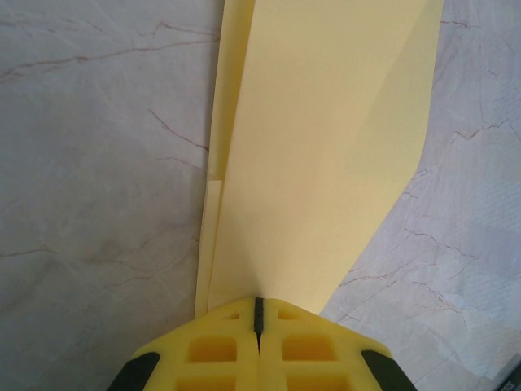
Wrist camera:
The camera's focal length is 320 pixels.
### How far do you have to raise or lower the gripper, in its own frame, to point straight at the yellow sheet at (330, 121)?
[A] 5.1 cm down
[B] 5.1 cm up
B

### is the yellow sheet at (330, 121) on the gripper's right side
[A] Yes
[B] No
A

